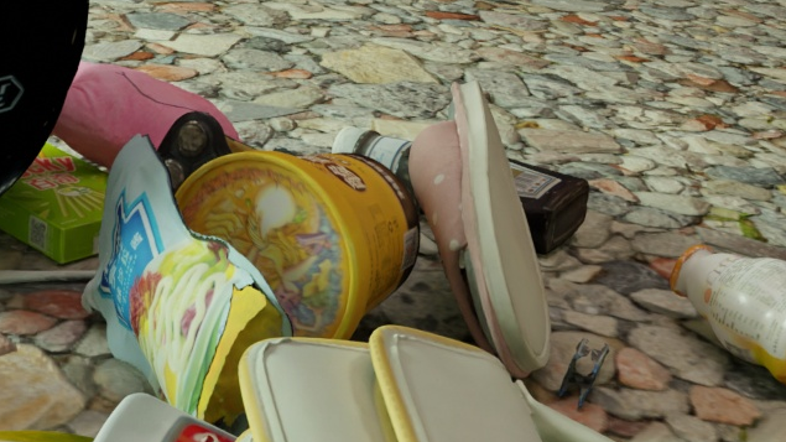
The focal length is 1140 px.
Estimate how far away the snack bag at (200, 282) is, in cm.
55.9
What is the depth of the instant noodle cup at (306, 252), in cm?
62.9
